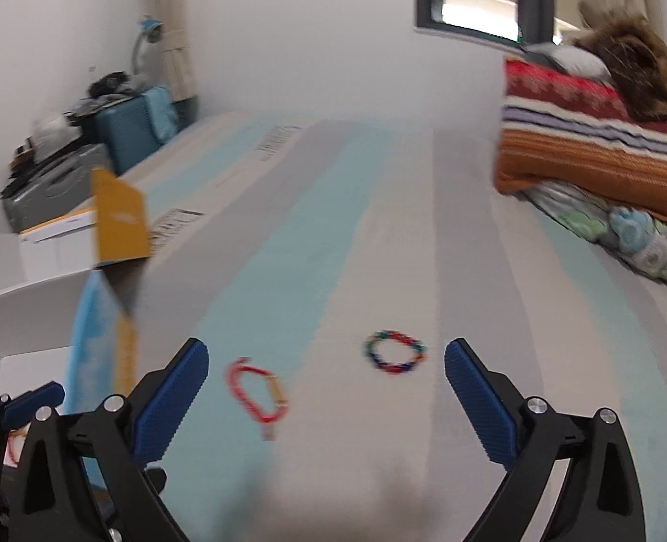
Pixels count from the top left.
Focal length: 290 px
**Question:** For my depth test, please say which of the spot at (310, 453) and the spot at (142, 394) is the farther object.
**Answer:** the spot at (310, 453)

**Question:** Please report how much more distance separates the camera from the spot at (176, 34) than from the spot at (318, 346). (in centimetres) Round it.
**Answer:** 47 centimeters

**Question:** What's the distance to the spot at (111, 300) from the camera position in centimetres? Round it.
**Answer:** 27 centimeters

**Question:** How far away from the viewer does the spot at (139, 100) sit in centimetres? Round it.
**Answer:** 82 centimeters

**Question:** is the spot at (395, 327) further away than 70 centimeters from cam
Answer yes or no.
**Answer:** no

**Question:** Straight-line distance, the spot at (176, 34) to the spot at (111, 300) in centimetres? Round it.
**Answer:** 123 centimeters

